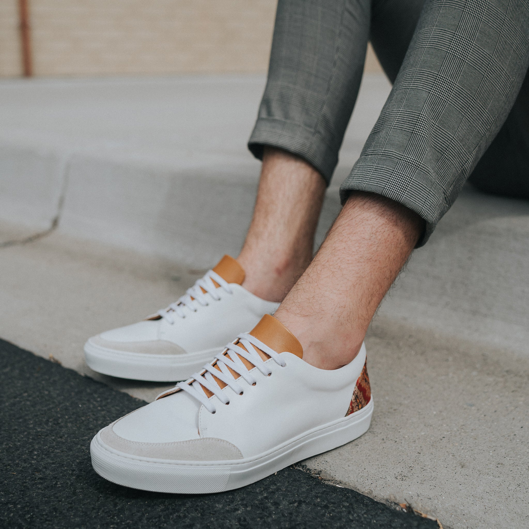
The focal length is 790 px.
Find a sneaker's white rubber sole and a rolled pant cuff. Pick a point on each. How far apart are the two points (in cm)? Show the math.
Sneaker's white rubber sole: at (227, 468), depth ~ 71.4 cm
Rolled pant cuff: at (399, 190), depth ~ 74.8 cm
Difference in the image plane ~ 30.2 cm
Depth difference = 74.8 - 71.4 = 3.4 cm
Total distance = sqrt(difference in the image plane**2 + depth difference**2) = sqrt(30.2**2 + 3.4**2) = 30.4 cm
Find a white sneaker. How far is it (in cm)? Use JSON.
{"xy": [236, 419], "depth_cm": 72.8}
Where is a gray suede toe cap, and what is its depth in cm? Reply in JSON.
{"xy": [173, 448], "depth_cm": 70.9}
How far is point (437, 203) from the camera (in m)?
0.761
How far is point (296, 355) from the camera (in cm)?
75.3
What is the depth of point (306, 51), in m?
0.937
